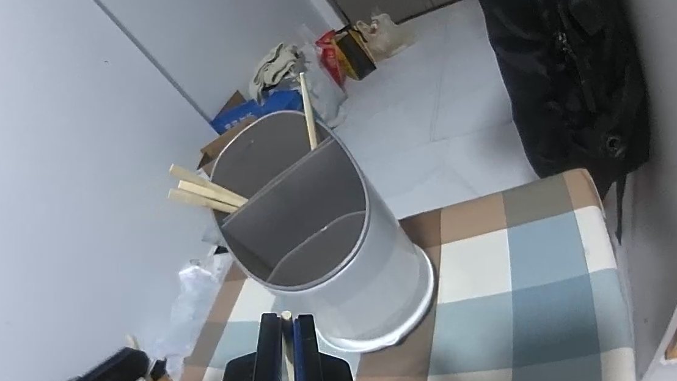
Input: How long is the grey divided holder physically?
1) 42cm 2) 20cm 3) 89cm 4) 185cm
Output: 2)
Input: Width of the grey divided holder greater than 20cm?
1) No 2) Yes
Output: 1)
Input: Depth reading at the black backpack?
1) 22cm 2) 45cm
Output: 1)
